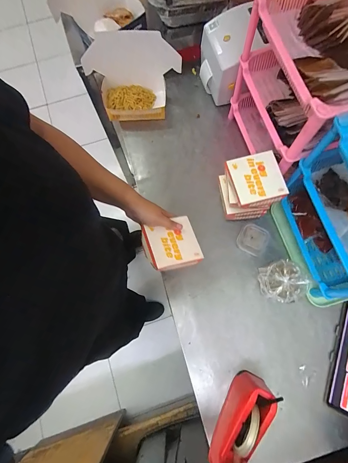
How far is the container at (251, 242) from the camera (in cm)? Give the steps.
Opposite edges: (238, 233), (267, 246)
True size ~ 8.6 cm
Size in the image = sqrt((267 - 238)**2 + (246 - 233)**2) = 32 px
Focal length ~ 250 px
Distance from the camera = focal length * true size / size in the image = 250 * 8.6 / 32 = 67.2 cm
